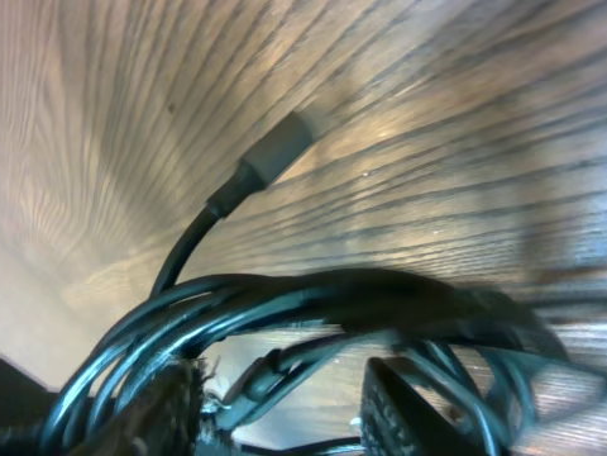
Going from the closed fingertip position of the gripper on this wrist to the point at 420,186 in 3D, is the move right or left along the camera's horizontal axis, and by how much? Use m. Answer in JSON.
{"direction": "right", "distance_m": 0.042}

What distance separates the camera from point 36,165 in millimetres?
365

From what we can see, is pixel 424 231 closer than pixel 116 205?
Yes

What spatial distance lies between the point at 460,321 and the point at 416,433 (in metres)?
0.097

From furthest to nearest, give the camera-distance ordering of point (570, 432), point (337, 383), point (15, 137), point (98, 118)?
point (15, 137), point (337, 383), point (98, 118), point (570, 432)

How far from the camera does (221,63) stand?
154mm

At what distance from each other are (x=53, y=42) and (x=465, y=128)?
0.219 m

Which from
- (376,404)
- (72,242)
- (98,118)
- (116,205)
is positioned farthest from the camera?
(72,242)

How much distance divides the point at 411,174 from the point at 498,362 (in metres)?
0.082

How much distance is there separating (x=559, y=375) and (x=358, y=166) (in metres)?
0.106

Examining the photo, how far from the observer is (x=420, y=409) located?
69mm

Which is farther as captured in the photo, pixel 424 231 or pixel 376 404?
pixel 424 231

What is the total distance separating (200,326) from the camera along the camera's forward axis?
0.352 feet

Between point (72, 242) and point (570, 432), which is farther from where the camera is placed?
point (72, 242)

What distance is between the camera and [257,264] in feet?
0.765

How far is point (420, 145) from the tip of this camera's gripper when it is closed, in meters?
0.079

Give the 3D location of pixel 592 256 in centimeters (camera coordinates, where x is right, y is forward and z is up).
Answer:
(8.2, 11.8, -0.8)

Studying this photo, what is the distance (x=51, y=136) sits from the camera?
0.980ft

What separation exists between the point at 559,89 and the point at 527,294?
0.070 m

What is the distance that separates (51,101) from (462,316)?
0.275 meters

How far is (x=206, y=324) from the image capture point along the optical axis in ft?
0.353

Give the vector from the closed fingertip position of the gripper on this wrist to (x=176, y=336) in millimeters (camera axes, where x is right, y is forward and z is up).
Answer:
(-30, 12, 6)

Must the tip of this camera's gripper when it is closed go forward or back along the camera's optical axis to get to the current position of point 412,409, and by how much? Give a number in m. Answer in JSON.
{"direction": "back", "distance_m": 0.026}

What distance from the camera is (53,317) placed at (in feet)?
2.557

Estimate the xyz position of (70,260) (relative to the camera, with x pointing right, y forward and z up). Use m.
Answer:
(-0.302, 0.518, -0.042)

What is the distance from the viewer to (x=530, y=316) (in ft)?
0.471

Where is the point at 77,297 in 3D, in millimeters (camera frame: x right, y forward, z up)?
(-368, 652, -112)
